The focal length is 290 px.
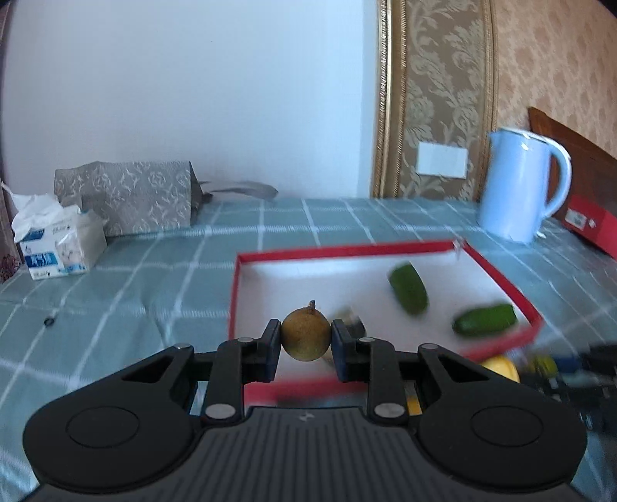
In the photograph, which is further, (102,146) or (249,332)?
(102,146)

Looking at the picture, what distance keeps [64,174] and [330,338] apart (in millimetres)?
558

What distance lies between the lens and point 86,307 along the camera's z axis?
276mm

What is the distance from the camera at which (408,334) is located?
0.27 m

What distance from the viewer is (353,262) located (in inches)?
14.29

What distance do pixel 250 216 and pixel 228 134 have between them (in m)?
0.31

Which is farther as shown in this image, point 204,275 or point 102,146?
point 102,146

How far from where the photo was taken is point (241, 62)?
0.61 metres

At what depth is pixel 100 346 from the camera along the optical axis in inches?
8.99

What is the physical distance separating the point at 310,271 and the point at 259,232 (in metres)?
0.15

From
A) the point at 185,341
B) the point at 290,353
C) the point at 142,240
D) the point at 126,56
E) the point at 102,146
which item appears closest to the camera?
the point at 290,353

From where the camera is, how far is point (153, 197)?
0.45m

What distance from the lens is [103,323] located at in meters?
0.26

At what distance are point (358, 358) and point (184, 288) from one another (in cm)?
28.2

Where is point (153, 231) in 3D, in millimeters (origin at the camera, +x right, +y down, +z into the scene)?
(-274, -46, 468)

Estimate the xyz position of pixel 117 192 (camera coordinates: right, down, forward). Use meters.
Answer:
(-0.333, -0.114, 0.426)

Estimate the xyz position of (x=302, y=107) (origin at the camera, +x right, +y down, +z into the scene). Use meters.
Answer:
(-0.009, -0.393, 0.687)

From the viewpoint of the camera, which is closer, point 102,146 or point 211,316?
point 211,316

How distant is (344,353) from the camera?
0.10 meters

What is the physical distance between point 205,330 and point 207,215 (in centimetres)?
31.7

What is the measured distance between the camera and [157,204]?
452 mm

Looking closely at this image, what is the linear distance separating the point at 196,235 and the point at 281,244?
14.7 cm

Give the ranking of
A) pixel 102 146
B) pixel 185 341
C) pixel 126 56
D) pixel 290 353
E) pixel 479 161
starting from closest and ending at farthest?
pixel 290 353
pixel 185 341
pixel 126 56
pixel 102 146
pixel 479 161
